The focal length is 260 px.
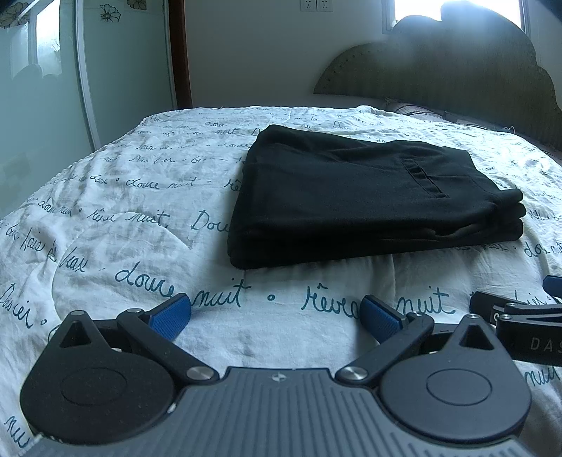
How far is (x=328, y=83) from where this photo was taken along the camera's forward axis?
3.879 ft

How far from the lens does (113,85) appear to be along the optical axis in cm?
74.0

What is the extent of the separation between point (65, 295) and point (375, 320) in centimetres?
19.4

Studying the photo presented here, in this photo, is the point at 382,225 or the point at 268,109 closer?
the point at 382,225

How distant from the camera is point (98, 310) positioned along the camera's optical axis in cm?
12.5

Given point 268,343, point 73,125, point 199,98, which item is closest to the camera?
point 268,343

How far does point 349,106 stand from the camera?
1.234 metres

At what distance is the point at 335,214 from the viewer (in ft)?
0.528

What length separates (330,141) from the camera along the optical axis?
0.940 feet

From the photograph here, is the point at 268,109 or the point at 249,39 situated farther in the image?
the point at 249,39

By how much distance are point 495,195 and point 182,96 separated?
5.082ft

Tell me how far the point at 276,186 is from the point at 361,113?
1.424ft

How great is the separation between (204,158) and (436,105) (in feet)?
4.598

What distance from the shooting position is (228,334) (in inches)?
4.79

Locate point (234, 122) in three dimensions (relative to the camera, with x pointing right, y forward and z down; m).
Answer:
(-0.085, 0.465, -0.217)

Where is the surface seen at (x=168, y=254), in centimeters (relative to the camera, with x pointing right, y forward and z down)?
(-7.6, 16.8, 1.3)

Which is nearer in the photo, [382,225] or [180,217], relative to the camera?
[382,225]

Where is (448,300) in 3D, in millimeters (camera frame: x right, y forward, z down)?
(107, 135, 40)

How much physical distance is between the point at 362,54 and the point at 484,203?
4.230ft

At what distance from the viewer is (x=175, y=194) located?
23.2cm

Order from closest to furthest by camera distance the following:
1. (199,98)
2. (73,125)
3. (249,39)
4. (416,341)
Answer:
(416,341)
(73,125)
(249,39)
(199,98)

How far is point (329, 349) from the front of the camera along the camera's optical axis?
0.377ft

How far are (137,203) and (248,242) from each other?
142mm
